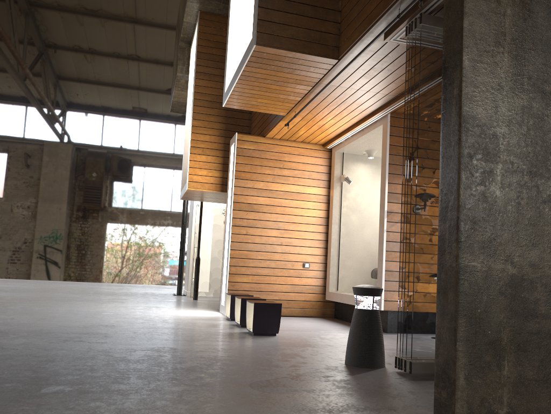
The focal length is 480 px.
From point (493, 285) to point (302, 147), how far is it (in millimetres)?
6640

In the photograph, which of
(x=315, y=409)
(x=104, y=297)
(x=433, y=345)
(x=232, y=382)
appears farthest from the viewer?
(x=104, y=297)

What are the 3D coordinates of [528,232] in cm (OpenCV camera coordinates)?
(112, 1, 212)

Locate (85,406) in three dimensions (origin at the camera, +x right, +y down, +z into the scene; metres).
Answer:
(-1.02, 0.94, 2.56)

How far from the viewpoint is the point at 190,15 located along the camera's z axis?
953 cm

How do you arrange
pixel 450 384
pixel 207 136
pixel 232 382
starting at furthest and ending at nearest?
1. pixel 207 136
2. pixel 232 382
3. pixel 450 384

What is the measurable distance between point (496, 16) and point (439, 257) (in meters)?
1.12

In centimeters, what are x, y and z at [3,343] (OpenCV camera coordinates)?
(-243, 101, 426)

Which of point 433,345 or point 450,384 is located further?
point 433,345

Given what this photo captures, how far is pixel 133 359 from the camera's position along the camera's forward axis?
387 centimetres

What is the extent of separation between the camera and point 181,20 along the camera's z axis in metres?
10.5

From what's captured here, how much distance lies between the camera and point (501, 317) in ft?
6.74

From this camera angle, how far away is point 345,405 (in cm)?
284

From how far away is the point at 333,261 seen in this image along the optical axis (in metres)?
8.27

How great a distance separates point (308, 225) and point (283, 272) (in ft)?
3.05

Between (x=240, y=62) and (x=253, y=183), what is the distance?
281 cm

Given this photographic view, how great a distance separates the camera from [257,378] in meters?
3.44

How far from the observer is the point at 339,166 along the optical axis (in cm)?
841

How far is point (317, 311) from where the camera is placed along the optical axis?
831 cm

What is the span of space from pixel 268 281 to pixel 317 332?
80.8 inches

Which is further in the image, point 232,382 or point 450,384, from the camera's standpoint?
point 232,382

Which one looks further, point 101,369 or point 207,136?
point 207,136

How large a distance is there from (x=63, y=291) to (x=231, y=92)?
7.85m
